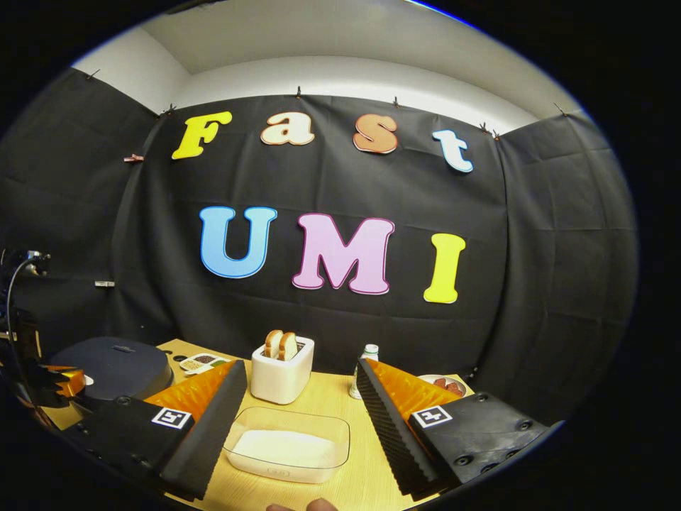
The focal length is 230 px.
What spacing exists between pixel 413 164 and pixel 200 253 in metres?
1.019

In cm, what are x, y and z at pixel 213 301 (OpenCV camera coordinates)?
(-50.6, 21.4, 79.3)

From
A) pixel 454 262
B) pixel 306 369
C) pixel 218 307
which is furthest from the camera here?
pixel 454 262

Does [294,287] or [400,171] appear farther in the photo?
[400,171]

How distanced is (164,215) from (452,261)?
4.118ft

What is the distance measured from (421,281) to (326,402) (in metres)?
0.614

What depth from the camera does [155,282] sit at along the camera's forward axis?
704mm

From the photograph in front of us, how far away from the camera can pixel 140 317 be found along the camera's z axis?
0.659 m

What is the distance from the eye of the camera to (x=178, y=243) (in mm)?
770

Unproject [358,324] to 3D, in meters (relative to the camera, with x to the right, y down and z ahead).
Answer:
(0.077, 0.301, 0.843)

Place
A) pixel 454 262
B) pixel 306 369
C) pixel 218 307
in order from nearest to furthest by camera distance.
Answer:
pixel 306 369, pixel 218 307, pixel 454 262

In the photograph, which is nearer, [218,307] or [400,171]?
[218,307]

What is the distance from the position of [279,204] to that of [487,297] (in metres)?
1.040

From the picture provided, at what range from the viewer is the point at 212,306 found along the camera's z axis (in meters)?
0.792

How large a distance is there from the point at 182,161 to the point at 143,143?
30.5 cm

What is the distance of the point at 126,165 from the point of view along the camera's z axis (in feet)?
2.107

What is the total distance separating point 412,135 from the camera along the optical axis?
3.097ft

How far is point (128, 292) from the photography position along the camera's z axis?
0.644 meters

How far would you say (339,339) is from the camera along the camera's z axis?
83.3 cm

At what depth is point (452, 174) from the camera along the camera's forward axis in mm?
935

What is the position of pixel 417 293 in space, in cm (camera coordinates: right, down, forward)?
(31.4, 16.9, 87.1)

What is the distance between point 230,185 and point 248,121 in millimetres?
419

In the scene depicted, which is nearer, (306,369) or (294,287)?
(306,369)
